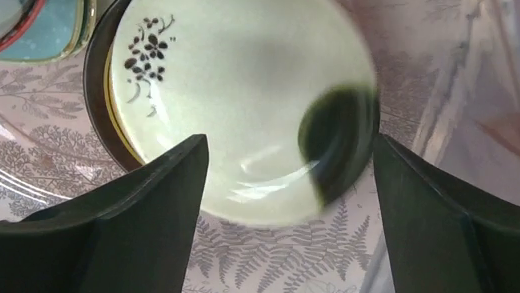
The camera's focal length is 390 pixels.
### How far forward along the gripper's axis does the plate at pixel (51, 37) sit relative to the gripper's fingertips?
~2.3 inches.

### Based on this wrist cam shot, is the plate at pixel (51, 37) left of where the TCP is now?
Yes.

